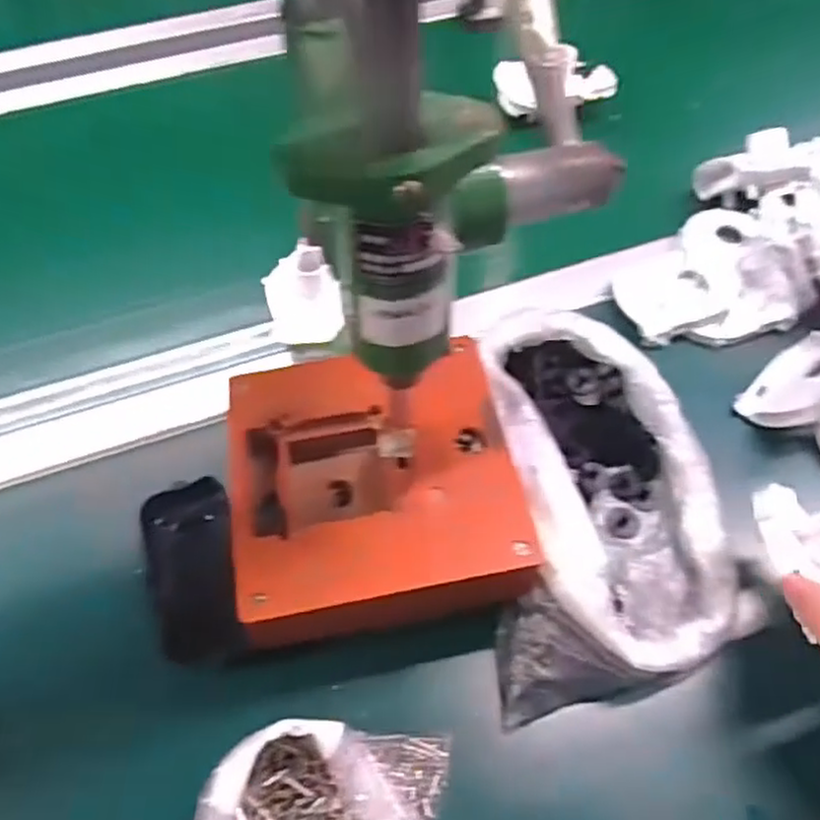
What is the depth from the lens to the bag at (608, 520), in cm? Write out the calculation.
Edge pixels: (574, 311), (590, 702)
Physical size across the line of sight ≈ 23.0 cm
Size in pixels = √((590 − 574)² + (702 − 311)²) = 391 px
Focal length ≈ 720 px
Depth = focal length × physical size ÷ size in pixels = 720 × 23.0 ÷ 391 = 42.4 cm
